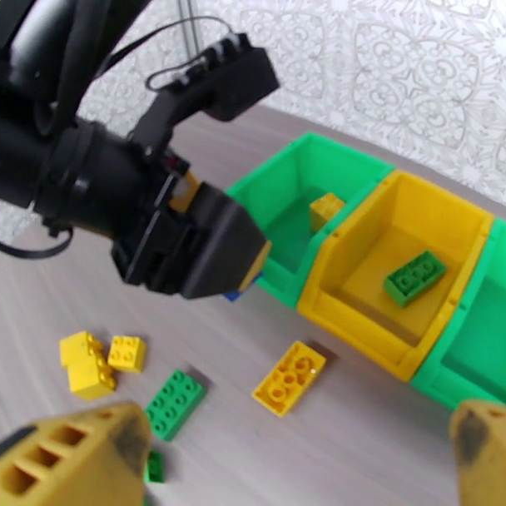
Input: Relative to the gripper, which way, right or left in the camera view, is the green lego at x=181, y=394's sideways misalignment?
Output: left
Input: Which side of the yellow bin at x=409, y=216 do I nudge, right or left, so it ends up farther from the middle of the image?
Output: left
Input: If the yellow bin at x=409, y=216 swapped spots with whatever lies at the centre of the frame, would the centre item head right or left?
Output: right
Input: To check whether a tray fits between them, you run a ruler from the green lego at x=181, y=394 toward the yellow lego at x=301, y=364. Which way in the picture does it point, right or left?
Output: right
